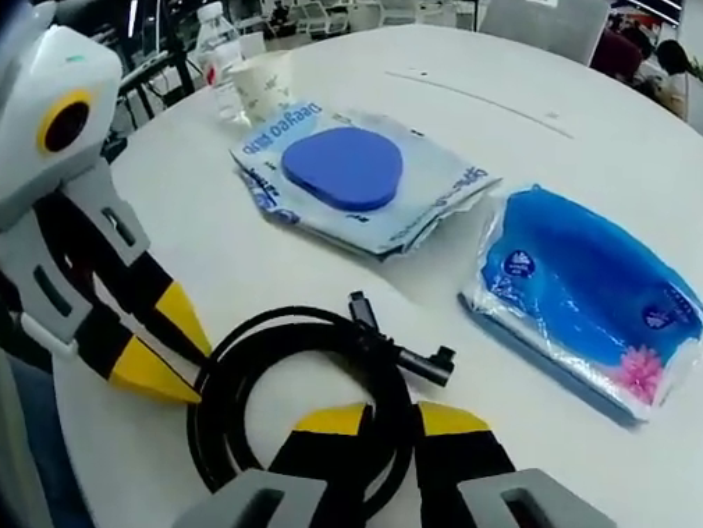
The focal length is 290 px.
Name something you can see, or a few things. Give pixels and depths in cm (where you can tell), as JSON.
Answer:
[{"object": "clear bottle", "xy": [219, 45]}, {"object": "paper cup", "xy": [255, 84], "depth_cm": 25.9}, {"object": "cable", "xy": [291, 393]}, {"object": "wipe pack", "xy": [347, 177], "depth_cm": 20.9}, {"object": "tissue pack", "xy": [590, 294], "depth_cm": 11.2}]

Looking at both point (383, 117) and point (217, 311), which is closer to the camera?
point (217, 311)

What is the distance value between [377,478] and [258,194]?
20.8 cm

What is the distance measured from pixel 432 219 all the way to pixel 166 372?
0.165 metres

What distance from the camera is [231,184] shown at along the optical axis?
255 millimetres

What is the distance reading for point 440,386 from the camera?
0.388 feet

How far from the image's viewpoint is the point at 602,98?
330 millimetres

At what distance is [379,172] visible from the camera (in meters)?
0.207

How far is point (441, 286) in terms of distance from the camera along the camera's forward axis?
0.158 metres

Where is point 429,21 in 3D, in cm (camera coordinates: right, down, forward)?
(65.9, -237.3, 208.1)

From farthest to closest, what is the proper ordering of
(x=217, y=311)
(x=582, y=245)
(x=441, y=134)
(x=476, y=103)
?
(x=476, y=103)
(x=441, y=134)
(x=217, y=311)
(x=582, y=245)

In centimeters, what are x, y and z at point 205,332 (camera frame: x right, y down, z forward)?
(-9.2, 4.1, 16.5)

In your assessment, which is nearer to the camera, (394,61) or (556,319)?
(556,319)

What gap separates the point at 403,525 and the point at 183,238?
9.80 inches

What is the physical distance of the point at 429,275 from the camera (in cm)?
16.4

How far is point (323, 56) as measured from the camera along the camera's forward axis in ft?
1.757

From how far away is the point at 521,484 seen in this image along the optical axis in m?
0.048

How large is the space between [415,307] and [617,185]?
241mm
